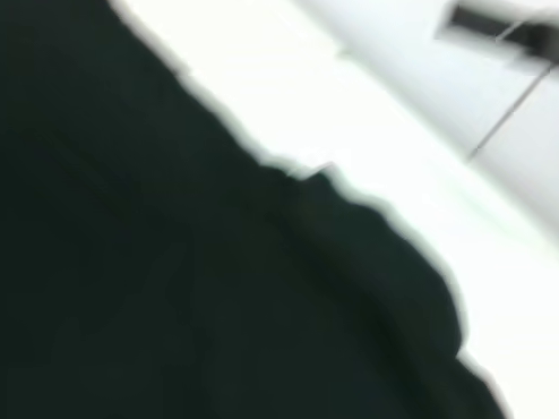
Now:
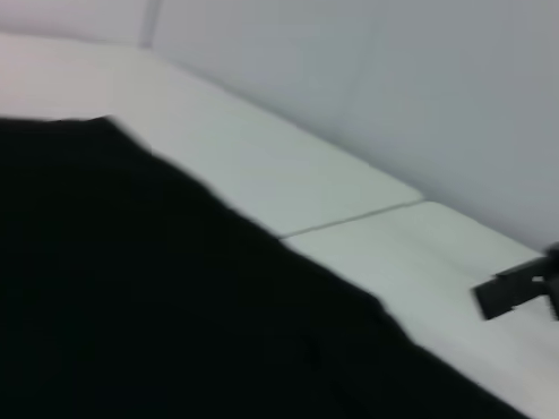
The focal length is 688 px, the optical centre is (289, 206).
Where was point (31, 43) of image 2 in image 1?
out of view
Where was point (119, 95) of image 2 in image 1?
out of view
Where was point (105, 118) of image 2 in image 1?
out of view
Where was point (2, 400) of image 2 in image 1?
out of view
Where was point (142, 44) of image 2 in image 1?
out of view
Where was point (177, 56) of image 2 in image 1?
out of view
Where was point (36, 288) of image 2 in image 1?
out of view
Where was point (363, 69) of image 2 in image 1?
out of view
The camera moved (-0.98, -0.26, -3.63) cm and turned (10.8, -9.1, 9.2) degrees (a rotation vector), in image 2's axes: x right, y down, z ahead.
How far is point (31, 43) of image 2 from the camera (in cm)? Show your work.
In image 1: out of view, so can't triangulate
Depth by eye ≈ 100.4 cm
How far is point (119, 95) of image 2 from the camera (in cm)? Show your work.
In image 1: out of view, so can't triangulate
Depth by eye ≈ 90.2 cm
